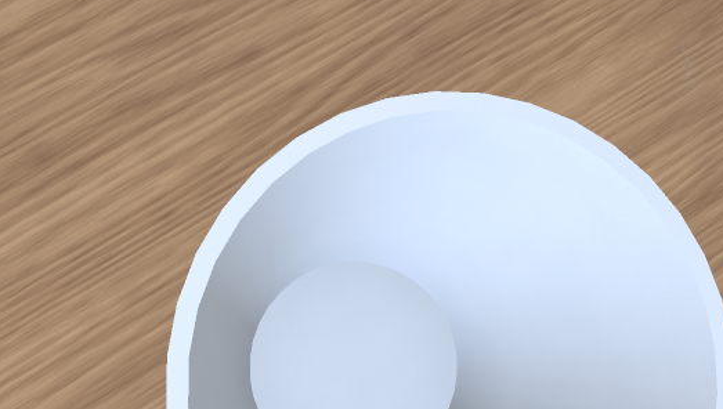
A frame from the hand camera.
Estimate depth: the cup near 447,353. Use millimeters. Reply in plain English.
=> Roughly 250 millimeters from the viewpoint.
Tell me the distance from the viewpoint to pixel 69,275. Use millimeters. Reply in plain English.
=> 242 millimeters from the camera.
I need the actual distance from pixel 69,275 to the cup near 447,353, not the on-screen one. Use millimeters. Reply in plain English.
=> The distance is about 100 millimeters.
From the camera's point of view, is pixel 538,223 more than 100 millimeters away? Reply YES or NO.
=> YES.
